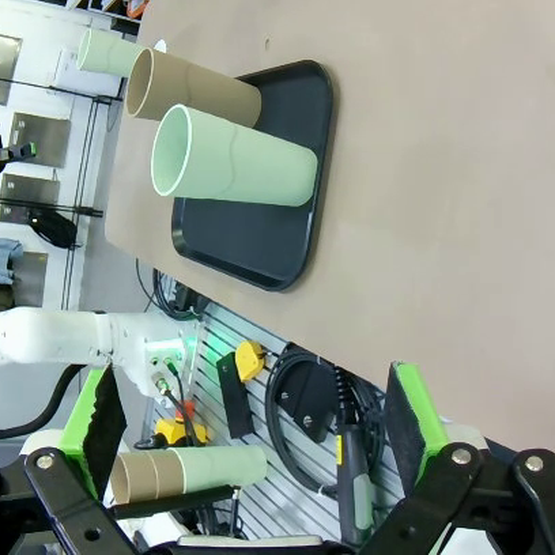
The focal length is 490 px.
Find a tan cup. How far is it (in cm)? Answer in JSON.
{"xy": [163, 79], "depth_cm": 53.2}
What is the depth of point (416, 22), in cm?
41.4
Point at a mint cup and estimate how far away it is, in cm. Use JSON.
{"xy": [206, 157], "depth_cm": 42.8}
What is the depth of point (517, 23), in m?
0.324
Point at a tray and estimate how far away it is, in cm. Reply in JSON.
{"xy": [257, 242], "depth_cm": 60.0}
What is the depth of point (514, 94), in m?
0.329
